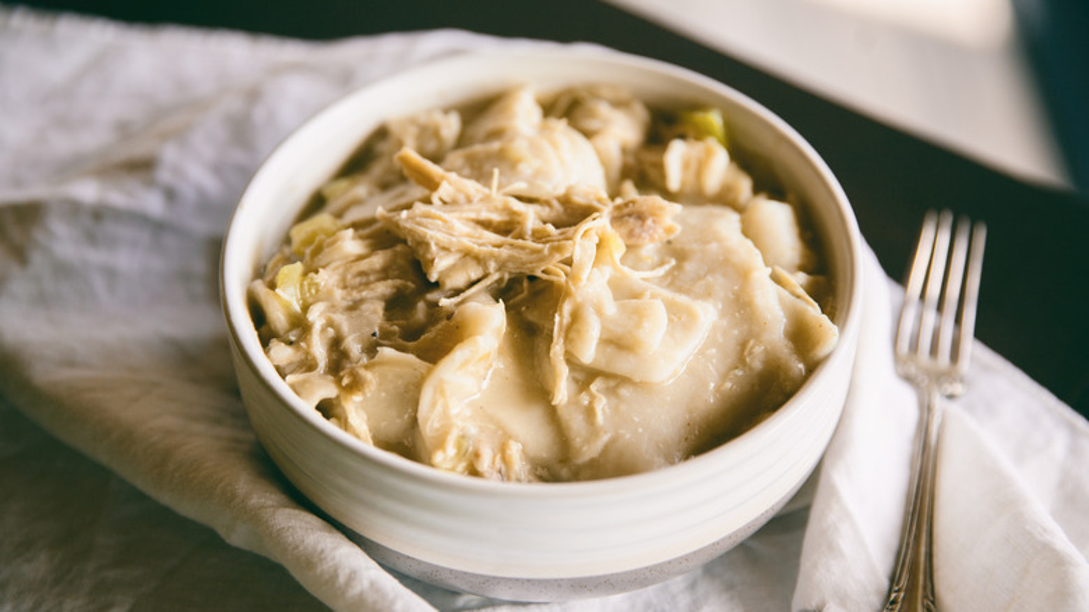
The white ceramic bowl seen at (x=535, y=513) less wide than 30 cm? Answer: Yes
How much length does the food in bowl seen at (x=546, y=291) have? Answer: 15.3 cm
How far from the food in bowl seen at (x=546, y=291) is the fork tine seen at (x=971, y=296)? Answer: 16.0 cm
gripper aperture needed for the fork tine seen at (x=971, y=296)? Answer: 0.4 cm
